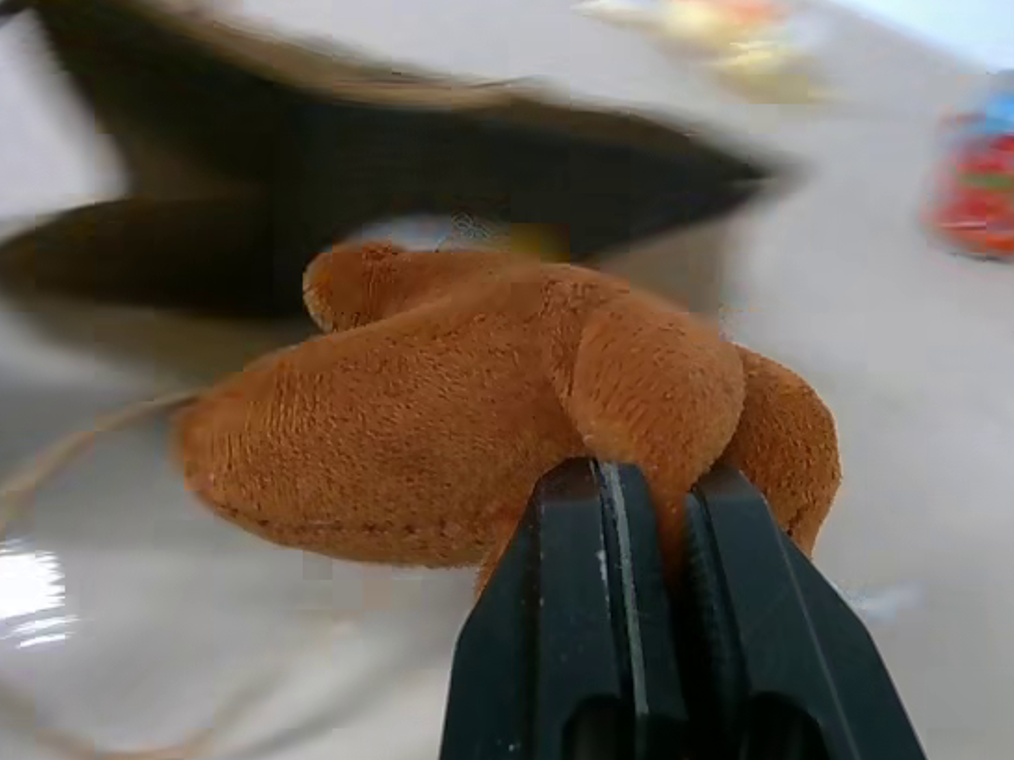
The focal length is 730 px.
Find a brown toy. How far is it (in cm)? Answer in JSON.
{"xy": [478, 432], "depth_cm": 10.9}
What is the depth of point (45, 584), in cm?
22.8
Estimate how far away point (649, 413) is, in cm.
8.8
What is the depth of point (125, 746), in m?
0.197
